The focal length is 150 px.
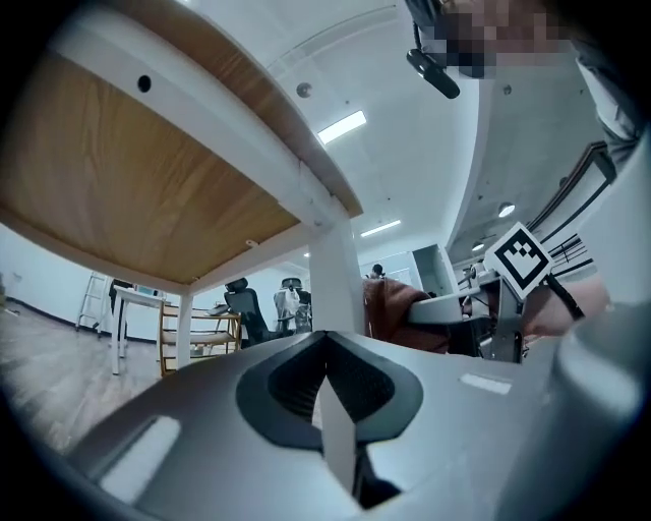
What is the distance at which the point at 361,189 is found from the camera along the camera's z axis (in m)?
4.010

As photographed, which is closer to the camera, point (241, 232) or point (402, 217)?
point (241, 232)

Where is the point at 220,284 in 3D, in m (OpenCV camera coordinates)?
(-0.294, 0.075, 0.384)

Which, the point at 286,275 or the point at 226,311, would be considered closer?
the point at 226,311

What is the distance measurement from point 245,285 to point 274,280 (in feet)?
13.489

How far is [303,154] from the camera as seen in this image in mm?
142

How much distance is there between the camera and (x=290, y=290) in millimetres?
2070

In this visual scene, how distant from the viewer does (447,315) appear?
137 mm

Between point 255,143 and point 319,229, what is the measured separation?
116mm

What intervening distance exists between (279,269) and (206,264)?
18.416ft

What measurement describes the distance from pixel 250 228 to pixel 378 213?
5324 mm

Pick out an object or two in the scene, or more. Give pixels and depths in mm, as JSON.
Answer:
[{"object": "shelf", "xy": [213, 337], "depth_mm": 1119}, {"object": "cloth", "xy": [392, 309], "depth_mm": 185}]

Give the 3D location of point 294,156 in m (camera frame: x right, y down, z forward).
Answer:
(-0.030, -0.103, 0.138)

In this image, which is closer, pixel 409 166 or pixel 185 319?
pixel 185 319

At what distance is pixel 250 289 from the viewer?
1381 millimetres

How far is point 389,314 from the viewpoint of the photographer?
0.611 feet

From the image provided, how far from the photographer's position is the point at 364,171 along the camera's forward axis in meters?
3.467

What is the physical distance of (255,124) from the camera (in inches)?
3.68
